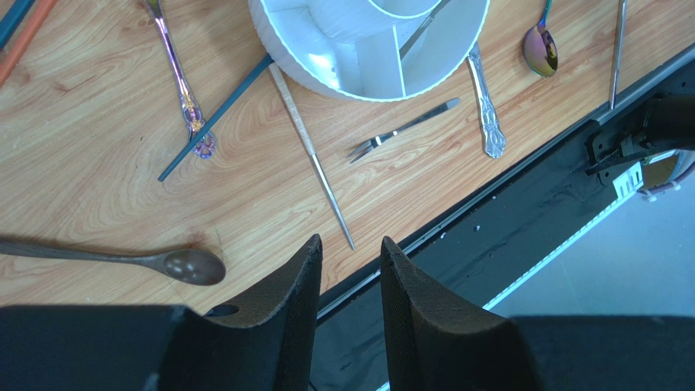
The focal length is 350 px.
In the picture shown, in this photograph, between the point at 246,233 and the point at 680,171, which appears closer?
the point at 246,233

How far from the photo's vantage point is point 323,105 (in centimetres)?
30.4

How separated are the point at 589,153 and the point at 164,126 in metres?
0.45

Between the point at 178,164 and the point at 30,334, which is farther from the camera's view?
the point at 178,164

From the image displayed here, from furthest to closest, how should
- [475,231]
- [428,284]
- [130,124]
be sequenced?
[475,231] → [130,124] → [428,284]

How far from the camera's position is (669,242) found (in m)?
0.52

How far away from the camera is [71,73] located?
0.24 meters

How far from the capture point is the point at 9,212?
0.25m

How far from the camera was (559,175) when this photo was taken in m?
0.41

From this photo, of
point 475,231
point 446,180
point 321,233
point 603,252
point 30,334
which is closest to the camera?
point 30,334

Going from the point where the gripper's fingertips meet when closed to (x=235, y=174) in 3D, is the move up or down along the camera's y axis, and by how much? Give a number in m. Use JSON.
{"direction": "up", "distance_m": 0.039}

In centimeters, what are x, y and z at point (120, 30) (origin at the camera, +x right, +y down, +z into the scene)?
(-16.2, -11.8, 24.4)

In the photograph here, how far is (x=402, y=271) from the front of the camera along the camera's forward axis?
0.10m

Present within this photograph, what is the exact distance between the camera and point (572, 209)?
0.43 meters

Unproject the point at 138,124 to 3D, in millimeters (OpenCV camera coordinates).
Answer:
(-161, -56, 263)

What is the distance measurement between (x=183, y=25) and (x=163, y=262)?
0.18m

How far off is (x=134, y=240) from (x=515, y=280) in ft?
1.34

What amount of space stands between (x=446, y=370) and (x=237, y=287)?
0.30 metres

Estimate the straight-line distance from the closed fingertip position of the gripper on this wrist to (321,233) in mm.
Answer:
189

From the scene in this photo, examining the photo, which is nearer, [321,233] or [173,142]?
[173,142]

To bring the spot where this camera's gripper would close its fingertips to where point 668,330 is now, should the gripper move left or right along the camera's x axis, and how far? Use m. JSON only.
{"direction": "right", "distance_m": 0.030}

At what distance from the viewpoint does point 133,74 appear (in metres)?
0.25

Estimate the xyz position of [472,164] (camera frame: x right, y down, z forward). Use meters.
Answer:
(0.126, -0.037, 0.371)

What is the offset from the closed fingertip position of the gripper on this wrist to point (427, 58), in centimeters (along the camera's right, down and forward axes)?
(5.4, -11.9, 10.1)

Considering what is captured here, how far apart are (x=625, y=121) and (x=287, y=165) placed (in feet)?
1.31

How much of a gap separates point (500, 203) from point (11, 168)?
0.43 metres

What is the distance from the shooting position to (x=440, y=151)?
35.4 centimetres
